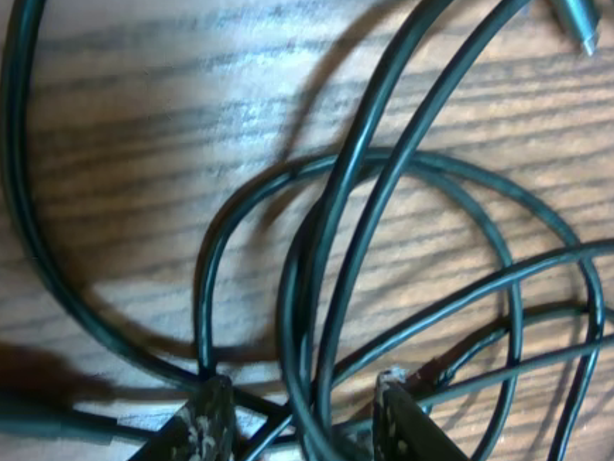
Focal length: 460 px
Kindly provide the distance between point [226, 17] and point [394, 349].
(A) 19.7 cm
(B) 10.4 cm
B
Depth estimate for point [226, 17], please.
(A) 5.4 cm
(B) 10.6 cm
B
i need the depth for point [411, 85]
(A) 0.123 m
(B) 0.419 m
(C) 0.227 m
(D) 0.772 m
A
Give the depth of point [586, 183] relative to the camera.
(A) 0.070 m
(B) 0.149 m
B
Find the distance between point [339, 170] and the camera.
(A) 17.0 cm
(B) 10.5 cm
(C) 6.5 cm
B
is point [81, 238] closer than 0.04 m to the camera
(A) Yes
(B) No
B
